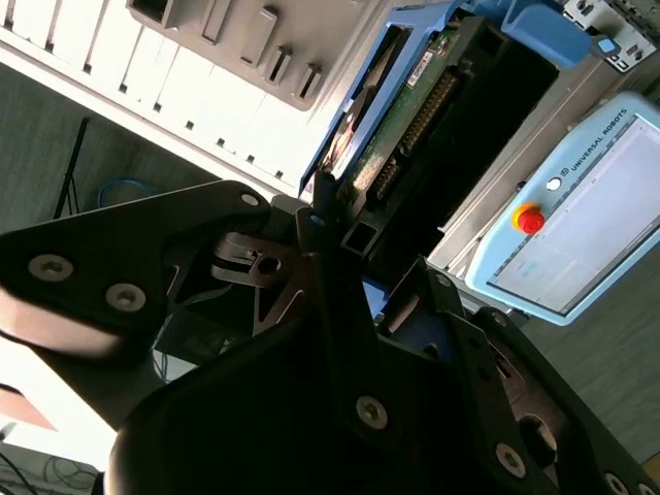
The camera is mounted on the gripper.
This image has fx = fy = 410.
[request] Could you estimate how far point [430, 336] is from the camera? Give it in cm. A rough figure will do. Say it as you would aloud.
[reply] Ten centimetres.
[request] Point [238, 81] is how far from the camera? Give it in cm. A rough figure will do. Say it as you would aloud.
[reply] Forty-six centimetres.
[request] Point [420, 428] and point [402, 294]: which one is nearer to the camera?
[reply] Point [420, 428].
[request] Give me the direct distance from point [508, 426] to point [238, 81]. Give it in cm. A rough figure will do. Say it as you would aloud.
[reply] Forty-six centimetres.
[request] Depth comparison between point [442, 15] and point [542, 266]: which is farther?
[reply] Point [542, 266].
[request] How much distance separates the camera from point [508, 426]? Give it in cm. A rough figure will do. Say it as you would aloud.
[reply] Eight centimetres.
